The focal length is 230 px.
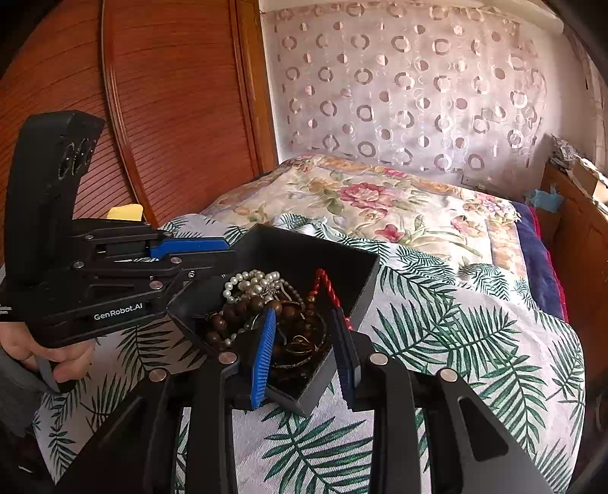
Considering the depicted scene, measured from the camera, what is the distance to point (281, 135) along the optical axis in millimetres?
2067

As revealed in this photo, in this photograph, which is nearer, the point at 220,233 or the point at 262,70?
the point at 220,233

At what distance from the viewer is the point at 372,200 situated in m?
0.94

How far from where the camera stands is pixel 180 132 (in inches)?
31.18

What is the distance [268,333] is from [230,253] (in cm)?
9.2

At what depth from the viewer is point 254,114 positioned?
1.11 m

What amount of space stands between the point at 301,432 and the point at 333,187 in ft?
3.43

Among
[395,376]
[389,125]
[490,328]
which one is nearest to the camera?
[395,376]

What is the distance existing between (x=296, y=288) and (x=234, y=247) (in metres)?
0.07

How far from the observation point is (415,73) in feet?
3.87

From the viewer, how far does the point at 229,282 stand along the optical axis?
8.44 inches

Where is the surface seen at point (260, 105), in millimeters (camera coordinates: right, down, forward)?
(-382, -1350, 1758)

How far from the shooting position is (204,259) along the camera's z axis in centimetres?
14.7

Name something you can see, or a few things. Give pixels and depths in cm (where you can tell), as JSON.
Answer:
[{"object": "gold ring", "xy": [298, 344]}, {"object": "palm-leaf spread", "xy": [456, 342], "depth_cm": 16.5}, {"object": "black open box", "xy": [365, 289], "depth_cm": 15.9}, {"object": "wooden wardrobe", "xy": [171, 114], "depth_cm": 71.8}, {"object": "red cord", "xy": [329, 289]}]

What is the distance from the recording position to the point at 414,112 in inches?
54.84

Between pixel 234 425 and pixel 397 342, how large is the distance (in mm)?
148

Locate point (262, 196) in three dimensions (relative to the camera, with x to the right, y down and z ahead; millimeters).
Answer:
(-173, -251, 957)

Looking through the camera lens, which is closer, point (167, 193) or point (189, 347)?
point (189, 347)
